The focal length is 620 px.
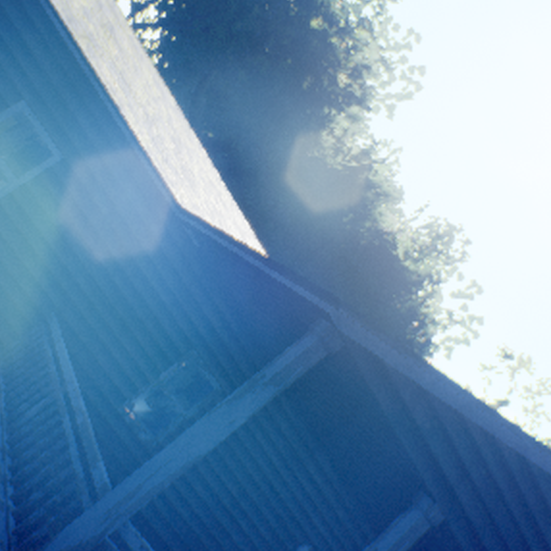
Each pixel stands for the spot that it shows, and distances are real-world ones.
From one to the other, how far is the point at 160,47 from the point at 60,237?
46242 mm

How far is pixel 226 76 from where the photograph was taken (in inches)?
1587

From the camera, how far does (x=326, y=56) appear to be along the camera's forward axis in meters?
37.0

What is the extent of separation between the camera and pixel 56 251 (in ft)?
30.9

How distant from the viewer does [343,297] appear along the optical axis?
45751 mm

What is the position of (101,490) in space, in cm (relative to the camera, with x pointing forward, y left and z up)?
(568, 156, -184)

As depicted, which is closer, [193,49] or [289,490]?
[289,490]

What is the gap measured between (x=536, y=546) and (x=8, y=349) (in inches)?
296

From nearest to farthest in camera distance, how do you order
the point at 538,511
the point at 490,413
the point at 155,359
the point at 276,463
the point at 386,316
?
1. the point at 490,413
2. the point at 538,511
3. the point at 155,359
4. the point at 276,463
5. the point at 386,316

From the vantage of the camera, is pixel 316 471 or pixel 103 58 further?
pixel 316 471

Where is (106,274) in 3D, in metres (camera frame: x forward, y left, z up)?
(9.87, 2.74, 0.07)

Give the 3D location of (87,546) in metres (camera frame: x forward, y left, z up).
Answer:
(5.36, 1.56, -2.17)

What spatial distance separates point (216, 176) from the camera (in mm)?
15139

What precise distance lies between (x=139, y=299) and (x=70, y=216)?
1.82 meters

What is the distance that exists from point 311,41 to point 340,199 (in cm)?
1065

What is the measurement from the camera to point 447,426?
682 cm

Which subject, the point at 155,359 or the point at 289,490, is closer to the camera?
the point at 155,359

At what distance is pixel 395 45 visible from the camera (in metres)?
45.4

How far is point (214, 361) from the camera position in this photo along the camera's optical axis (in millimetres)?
11180

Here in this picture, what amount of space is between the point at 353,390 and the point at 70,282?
5038 millimetres

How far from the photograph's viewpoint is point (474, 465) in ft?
23.4

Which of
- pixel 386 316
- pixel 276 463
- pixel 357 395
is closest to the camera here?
pixel 357 395

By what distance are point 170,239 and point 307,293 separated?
5.16m
